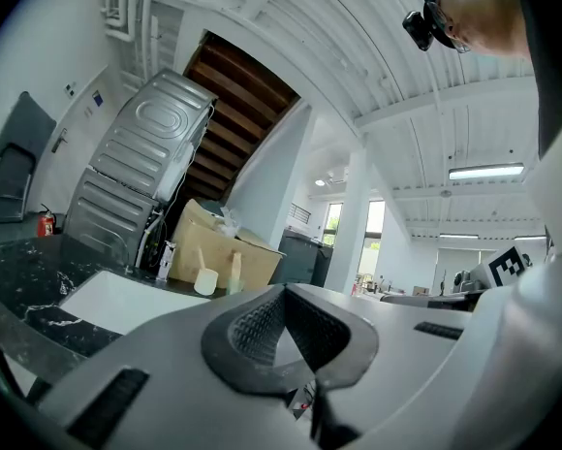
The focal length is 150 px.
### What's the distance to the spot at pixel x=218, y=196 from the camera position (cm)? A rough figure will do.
approximately 245 centimetres

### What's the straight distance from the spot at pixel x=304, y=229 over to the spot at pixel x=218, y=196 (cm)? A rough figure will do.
approximately 244 centimetres

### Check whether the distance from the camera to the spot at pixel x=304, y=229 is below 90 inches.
no

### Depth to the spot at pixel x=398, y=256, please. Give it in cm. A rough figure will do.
approximately 455 centimetres

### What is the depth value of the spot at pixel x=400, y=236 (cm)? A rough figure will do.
approximately 460 centimetres

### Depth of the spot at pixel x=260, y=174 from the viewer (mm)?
approximately 1758 millimetres

